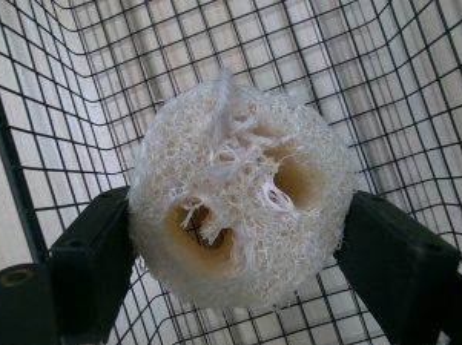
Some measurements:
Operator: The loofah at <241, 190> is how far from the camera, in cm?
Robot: Roughly 8 cm.
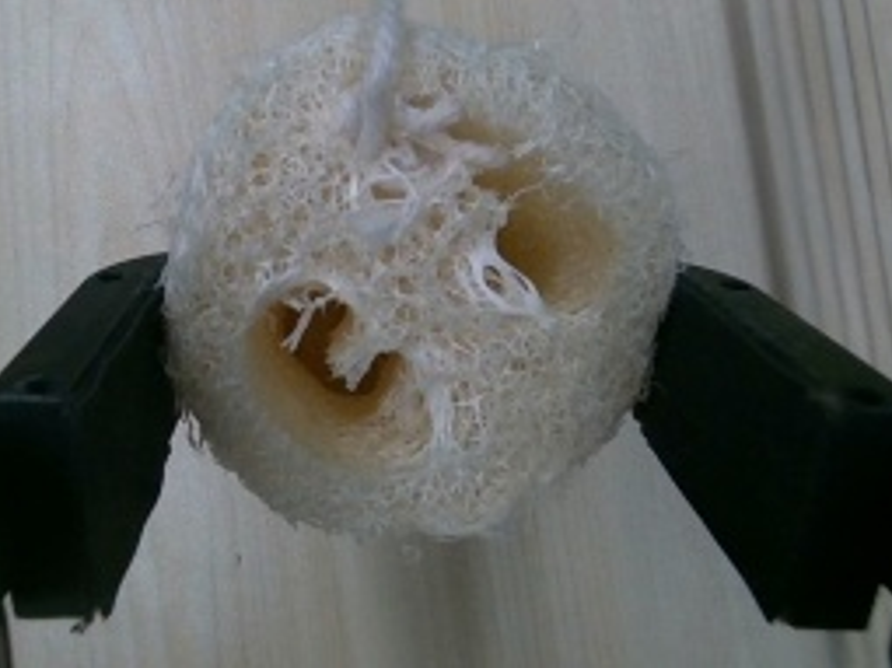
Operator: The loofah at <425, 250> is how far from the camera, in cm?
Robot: Roughly 8 cm.
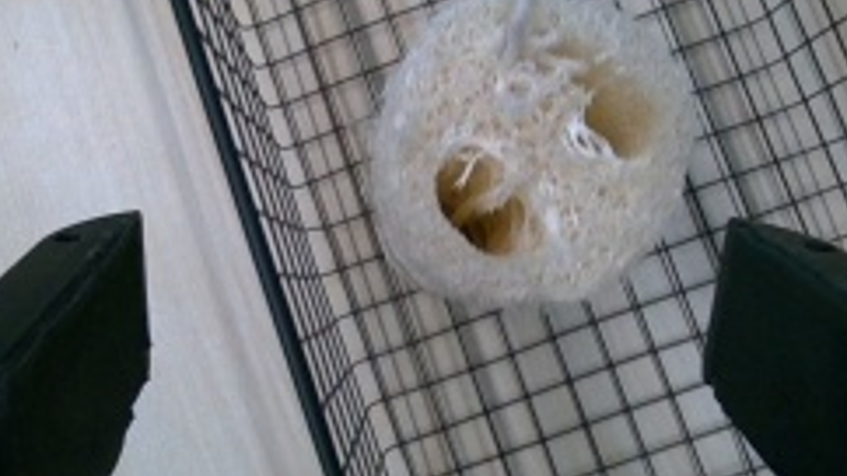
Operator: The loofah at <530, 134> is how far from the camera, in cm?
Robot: Roughly 15 cm.
